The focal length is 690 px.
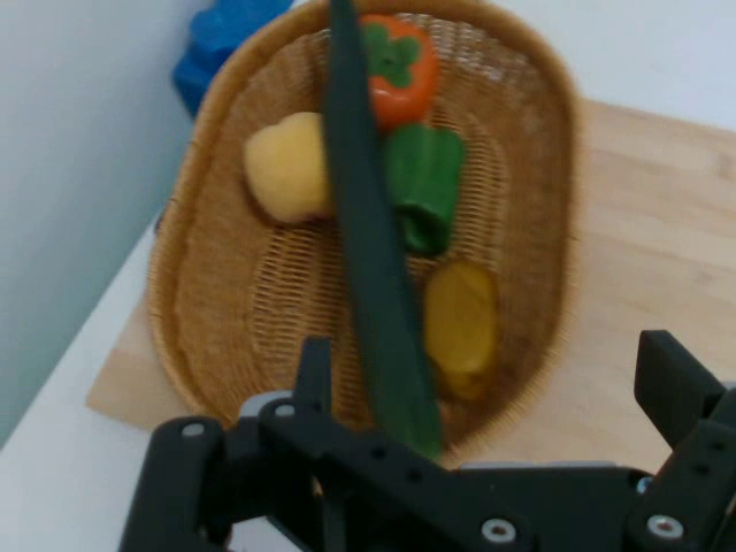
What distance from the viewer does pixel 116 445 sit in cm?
46.9

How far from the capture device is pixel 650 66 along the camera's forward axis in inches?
22.67

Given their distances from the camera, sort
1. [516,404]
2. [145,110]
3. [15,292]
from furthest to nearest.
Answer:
[145,110] → [15,292] → [516,404]

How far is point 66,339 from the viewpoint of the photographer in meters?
0.58

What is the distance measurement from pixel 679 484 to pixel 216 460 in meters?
0.08

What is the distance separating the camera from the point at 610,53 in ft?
1.92

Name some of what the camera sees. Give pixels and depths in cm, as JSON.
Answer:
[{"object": "orange persimmon", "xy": [401, 69], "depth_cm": 50.3}, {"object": "bamboo cutting board", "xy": [657, 229], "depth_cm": 50.5}, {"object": "basket", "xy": [565, 229], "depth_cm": 43.8}, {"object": "green pepper", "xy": [428, 183], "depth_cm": 46.0}, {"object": "long dark green cucumber", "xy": [375, 266], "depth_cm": 39.7}, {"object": "pale yellow fruit", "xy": [288, 166], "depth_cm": 46.3}]

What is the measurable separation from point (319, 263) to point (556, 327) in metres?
0.18

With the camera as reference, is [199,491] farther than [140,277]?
No

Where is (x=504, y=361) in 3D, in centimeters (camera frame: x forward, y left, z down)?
(45.1, -8.8, 5.6)

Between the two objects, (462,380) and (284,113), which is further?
(284,113)

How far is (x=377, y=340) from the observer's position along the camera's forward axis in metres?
0.38

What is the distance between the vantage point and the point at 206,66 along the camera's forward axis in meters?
0.64

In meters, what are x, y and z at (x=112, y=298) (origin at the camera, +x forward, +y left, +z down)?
(0.526, 0.193, 0.018)

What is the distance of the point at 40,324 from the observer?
0.55 meters

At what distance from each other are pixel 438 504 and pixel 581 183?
1.221ft

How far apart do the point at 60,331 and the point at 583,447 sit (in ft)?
1.35

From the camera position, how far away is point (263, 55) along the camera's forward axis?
0.53 metres
